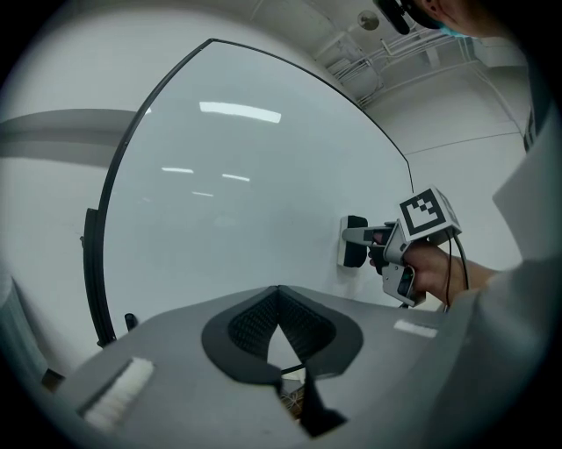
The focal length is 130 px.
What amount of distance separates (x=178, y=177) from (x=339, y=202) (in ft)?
1.020

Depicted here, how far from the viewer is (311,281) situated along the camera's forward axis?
0.792 ft

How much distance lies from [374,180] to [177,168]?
1.684 ft

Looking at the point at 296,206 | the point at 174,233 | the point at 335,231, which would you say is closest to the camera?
the point at 174,233

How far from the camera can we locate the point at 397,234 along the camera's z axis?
0.153 m

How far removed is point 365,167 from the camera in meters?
0.355

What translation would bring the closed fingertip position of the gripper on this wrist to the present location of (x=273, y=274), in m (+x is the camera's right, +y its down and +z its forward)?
(-0.019, 0.034, 0.101)

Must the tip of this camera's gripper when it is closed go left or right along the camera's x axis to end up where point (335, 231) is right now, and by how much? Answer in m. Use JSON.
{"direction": "right", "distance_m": 0.111}

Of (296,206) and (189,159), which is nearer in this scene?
(189,159)

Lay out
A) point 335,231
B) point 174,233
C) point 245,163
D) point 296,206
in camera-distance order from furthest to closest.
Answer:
point 335,231 → point 296,206 → point 245,163 → point 174,233

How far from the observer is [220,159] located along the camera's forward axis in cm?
18.7

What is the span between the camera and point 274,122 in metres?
0.231

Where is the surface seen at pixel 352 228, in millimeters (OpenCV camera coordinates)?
(141, 11, 239)

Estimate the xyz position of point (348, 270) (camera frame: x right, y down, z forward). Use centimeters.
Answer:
(16.3, 11.5, 28.6)

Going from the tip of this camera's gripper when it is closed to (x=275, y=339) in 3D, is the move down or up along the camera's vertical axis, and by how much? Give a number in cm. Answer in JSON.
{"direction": "down", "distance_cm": 16.6}

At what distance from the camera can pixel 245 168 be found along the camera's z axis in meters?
0.203

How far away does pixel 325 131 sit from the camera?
0.951ft

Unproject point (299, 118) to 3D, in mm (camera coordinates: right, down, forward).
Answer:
(46, -242, 259)

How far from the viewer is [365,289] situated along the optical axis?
1.048 feet

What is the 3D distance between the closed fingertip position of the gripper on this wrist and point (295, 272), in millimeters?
125

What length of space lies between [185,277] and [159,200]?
11.7 centimetres

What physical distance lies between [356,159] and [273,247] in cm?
34.8

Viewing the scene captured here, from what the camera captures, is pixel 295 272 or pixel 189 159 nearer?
pixel 189 159

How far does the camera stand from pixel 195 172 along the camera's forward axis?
0.561 feet

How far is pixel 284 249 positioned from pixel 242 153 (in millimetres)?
178

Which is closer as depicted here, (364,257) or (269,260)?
(269,260)

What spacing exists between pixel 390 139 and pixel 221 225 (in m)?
0.891
